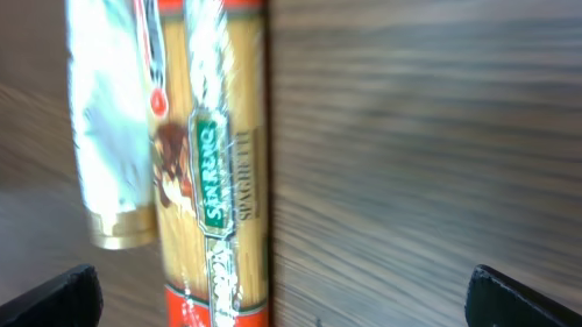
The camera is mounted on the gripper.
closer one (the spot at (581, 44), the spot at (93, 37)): the spot at (581, 44)
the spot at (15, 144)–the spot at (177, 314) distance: 0.282 meters
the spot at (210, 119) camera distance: 0.210 meters
